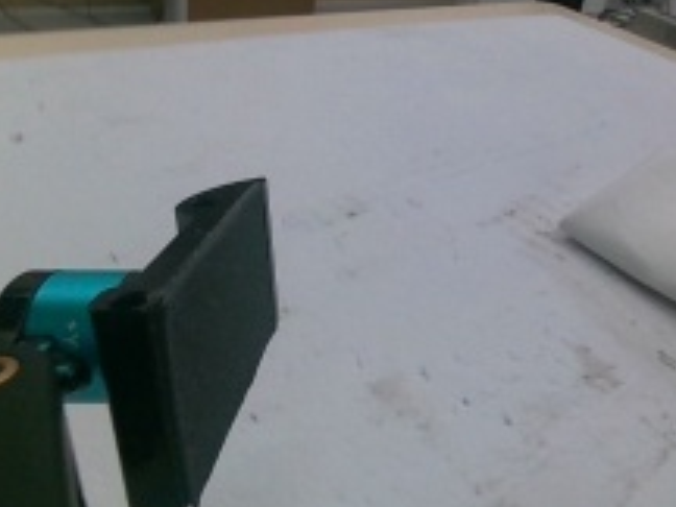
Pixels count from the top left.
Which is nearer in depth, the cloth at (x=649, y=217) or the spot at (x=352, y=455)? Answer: the spot at (x=352, y=455)
